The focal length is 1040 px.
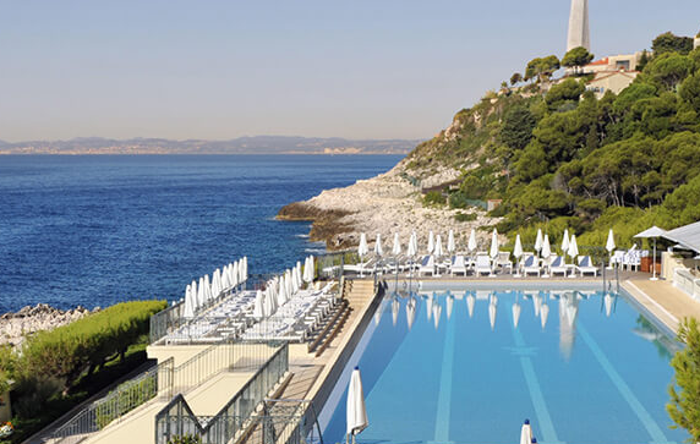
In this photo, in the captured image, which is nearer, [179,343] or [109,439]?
[109,439]

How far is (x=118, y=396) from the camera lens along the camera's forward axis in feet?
59.9

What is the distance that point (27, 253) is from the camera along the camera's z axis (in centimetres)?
7783

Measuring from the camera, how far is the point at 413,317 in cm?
2893

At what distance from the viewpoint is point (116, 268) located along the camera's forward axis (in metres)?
69.6

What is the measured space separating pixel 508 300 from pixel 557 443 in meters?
14.4

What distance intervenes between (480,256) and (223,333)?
53.3ft

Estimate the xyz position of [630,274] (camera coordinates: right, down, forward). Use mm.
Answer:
(8688, 1701, 33697)

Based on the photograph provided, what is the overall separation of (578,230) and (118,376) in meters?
29.6

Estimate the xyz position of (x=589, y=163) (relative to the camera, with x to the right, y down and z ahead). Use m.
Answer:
(12.11, -2.90, 55.59)

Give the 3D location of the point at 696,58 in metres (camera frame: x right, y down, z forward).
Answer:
(22.35, -10.49, 72.14)

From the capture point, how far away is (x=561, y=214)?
191 feet

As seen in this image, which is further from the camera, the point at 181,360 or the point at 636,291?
the point at 636,291

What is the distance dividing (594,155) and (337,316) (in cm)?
3350

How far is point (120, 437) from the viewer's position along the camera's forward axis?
1739 centimetres

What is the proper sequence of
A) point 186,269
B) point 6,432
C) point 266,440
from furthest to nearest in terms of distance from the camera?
1. point 186,269
2. point 6,432
3. point 266,440

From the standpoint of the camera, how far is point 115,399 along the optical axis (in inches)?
717

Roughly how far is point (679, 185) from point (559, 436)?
1249 inches

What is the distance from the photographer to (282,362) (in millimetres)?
18420

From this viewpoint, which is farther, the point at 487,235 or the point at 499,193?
the point at 499,193

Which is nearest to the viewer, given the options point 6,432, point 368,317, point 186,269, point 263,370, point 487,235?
point 263,370

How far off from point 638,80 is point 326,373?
5887 centimetres

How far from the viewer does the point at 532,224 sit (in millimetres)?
56597
